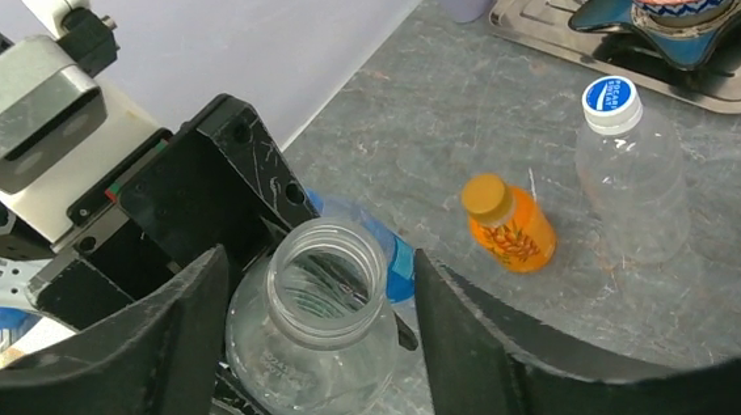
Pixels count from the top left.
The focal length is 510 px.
Q: In an image editor, if I drag the gripper horizontally until it overlaps the white-and-blue cap at (611, 105), which direction, left or right, do I drag?
a. right b. left
A: a
Q: Would tapping the white-and-blue cap at (611, 105) from the right move it closer to the middle of the image?
a. no b. yes
A: b
Q: Turned upside down by a half turn, would the image show the orange cap at (483, 193) in its right half?
a. yes b. no
A: b
